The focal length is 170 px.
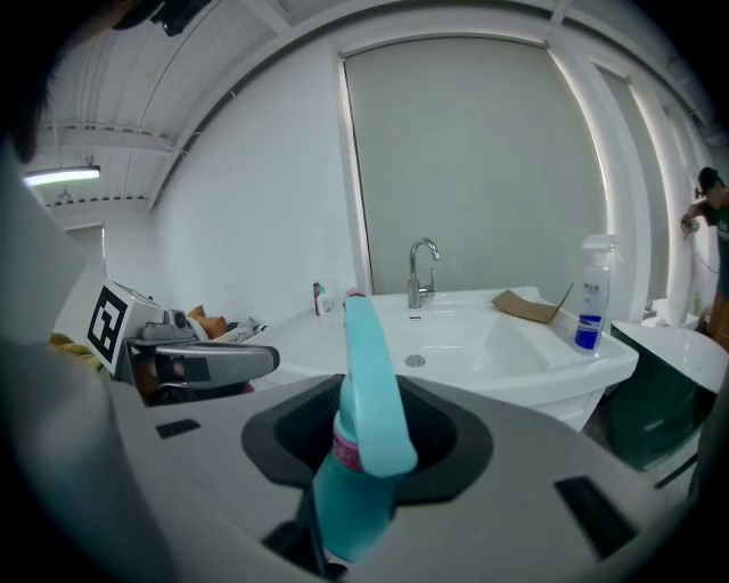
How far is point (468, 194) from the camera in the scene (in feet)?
2.328

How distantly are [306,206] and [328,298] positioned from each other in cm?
48.8

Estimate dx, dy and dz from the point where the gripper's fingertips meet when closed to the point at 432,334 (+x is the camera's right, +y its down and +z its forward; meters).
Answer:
(0.244, 0.107, 0.486)

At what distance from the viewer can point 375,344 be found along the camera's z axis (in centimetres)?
7.8

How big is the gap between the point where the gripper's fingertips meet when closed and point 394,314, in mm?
555

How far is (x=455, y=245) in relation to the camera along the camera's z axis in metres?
0.786

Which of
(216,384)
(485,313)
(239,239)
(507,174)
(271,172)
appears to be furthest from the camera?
(239,239)

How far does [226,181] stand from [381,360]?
167.8 cm

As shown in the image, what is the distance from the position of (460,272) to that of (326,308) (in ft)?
2.228

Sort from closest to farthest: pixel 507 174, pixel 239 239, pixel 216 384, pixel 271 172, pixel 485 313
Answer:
pixel 216 384 < pixel 485 313 < pixel 507 174 < pixel 271 172 < pixel 239 239

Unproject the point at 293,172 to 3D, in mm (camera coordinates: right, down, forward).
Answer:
(-407, -651, 798)

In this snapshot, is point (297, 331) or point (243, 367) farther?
point (297, 331)

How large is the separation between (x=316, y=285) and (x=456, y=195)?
801mm

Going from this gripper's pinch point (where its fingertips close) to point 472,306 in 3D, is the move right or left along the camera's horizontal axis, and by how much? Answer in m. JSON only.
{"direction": "right", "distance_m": 0.408}

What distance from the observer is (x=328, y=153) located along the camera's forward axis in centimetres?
71.8

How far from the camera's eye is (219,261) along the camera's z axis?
44.98 inches

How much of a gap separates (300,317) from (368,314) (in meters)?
0.735

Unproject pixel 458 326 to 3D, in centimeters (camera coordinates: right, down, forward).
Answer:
(32.0, 12.6, 55.4)

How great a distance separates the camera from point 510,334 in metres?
0.408

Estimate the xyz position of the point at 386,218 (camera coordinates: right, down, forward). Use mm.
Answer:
(102, -376, 850)

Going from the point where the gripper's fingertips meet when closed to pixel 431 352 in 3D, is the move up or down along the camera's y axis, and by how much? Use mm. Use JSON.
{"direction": "down", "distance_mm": 171}

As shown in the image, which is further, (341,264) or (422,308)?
(341,264)

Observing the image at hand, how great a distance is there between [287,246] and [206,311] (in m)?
1.360

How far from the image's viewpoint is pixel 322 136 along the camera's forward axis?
0.709 meters

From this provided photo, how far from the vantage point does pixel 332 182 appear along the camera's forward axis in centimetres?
73.7

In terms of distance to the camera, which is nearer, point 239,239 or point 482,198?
point 482,198

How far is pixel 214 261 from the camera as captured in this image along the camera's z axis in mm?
1166
